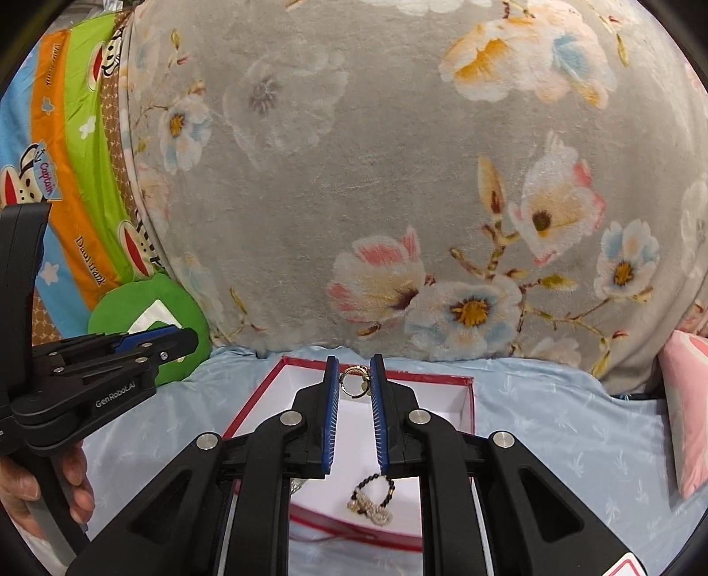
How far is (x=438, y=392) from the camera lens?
15.93 inches

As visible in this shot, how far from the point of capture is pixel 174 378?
0.569 meters

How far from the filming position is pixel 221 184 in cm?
42.0

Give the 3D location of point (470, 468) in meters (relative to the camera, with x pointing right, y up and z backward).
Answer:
(0.033, -0.048, -0.062)

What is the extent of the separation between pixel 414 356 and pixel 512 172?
0.393 meters

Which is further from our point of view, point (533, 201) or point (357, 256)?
point (357, 256)

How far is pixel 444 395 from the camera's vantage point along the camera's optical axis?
1.328ft

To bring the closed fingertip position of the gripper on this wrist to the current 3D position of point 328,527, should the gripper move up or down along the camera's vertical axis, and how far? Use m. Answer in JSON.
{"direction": "down", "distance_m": 0.247}

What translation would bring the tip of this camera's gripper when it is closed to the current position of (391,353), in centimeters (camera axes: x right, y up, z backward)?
(7.2, -7.8, -42.8)

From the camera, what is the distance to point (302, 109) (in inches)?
12.48

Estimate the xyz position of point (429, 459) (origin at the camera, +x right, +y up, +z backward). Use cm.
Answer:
(1.9, -4.1, -5.9)

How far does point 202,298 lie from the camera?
24.15 inches

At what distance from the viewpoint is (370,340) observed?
0.544 meters

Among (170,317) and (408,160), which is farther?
(170,317)

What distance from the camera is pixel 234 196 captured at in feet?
1.402

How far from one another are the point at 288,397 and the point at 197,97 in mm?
591

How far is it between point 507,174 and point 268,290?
1.534 feet

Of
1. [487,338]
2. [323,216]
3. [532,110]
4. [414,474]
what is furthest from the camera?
[487,338]

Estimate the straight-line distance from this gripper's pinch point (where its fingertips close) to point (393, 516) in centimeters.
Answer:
29.7

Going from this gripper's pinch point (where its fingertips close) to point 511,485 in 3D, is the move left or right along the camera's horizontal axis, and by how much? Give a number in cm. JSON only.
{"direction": "right", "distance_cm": 3.5}

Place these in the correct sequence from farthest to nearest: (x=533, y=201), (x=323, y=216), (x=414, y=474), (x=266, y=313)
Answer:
(x=266, y=313)
(x=323, y=216)
(x=533, y=201)
(x=414, y=474)

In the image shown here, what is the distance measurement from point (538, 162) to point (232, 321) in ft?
2.254

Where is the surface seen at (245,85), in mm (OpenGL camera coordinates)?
(-172, 332, -309)

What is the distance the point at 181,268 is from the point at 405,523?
2.287 feet

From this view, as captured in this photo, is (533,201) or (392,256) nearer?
(533,201)

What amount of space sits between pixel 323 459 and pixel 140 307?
72.4 centimetres

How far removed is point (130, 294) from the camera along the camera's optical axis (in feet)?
1.790
